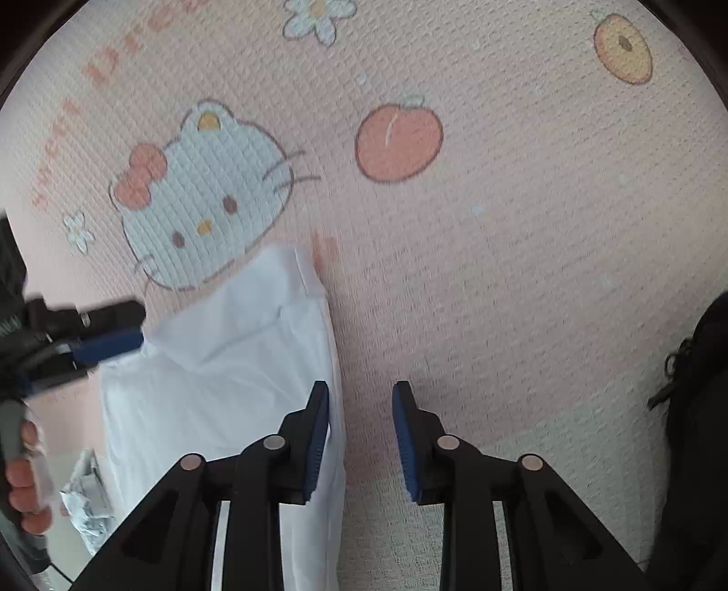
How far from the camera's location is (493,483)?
63 millimetres

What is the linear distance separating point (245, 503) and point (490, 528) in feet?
0.184

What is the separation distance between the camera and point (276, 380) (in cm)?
14.4

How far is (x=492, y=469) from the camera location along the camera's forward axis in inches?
2.65

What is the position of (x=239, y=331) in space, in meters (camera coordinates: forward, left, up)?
(0.158, 0.075, -0.011)

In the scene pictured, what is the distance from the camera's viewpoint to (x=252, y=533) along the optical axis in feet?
0.139

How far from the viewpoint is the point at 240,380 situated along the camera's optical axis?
0.501 feet

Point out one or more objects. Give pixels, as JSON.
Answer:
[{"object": "black bag", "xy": [696, 432]}, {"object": "blanket", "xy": [501, 227]}]

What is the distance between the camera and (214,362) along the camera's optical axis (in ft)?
0.527

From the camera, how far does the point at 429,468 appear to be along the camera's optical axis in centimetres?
7.1

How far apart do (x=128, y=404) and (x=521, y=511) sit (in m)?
0.298

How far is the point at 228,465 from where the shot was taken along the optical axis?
0.217 ft

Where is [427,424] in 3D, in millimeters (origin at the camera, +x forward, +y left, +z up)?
(89, -22, -38)

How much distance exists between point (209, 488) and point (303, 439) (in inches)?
1.33
